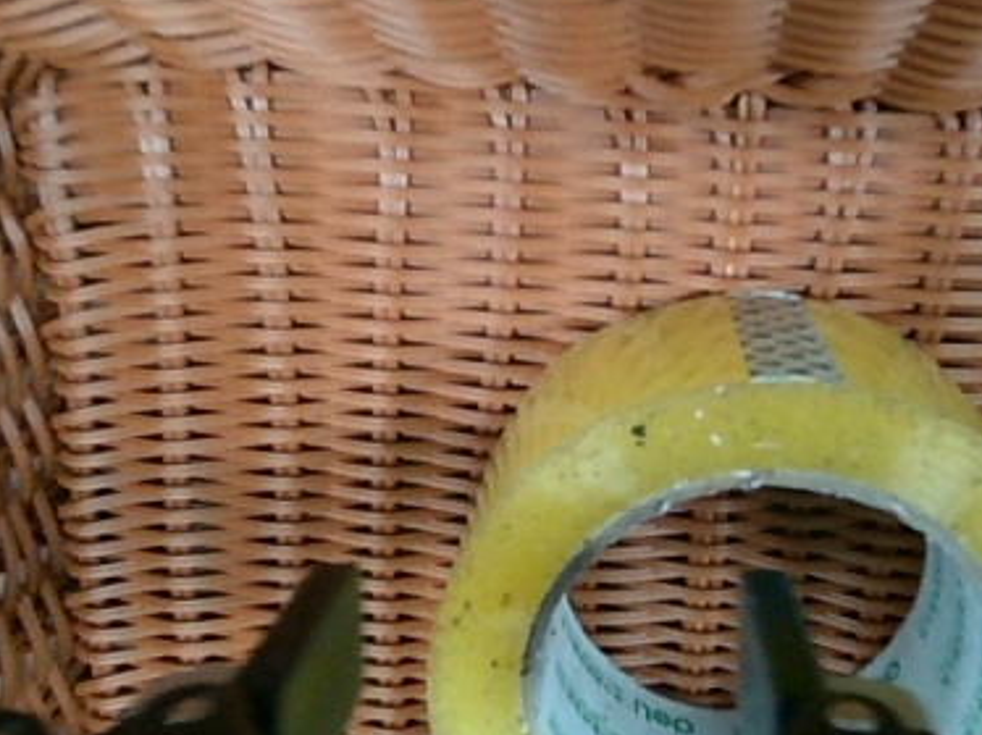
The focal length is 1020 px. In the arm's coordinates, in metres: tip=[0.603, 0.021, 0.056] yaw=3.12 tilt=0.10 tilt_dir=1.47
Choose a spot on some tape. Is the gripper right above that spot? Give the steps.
Tape: at (670, 405)
Where the gripper would land: (549, 643)
Offset right in the picture ≈ 0.020 m
Offset up in the picture ≈ 0.041 m
Picture right, in the arm's axes = (cos(yaw), sin(yaw)) = (cos(3.12), sin(3.12)) = (-1.000, 0.022)
Picture up, in the arm's axes = (-sin(yaw), cos(yaw)) = (-0.022, -1.000)
Move = offset right × picture right + offset up × picture up = 0.020 × (-1.000, 0.022) + 0.041 × (-0.022, -1.000) = (-0.021, -0.041) m
Target = tip + move = (0.603, 0.021) + (-0.021, -0.041) = (0.582, -0.020) m
Length of the move = √((-0.021)² + (-0.041)²) = 0.046 m
Lined up (within 0.02 m)? 0.046 ≥ 0.02, so no
